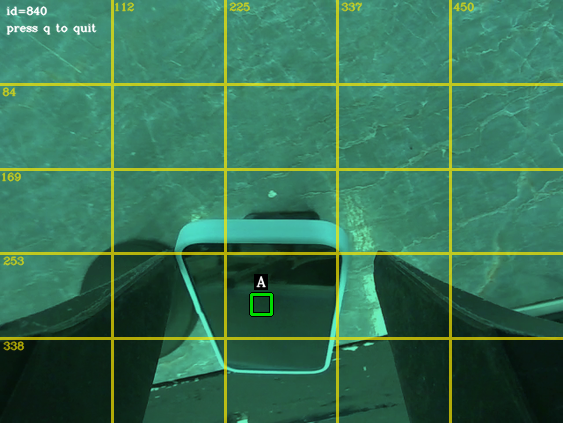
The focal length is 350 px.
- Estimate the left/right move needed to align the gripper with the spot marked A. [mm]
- 7 millimetres left or so.
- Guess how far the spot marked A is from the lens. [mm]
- The spot marked A sits about 175 millimetres away.
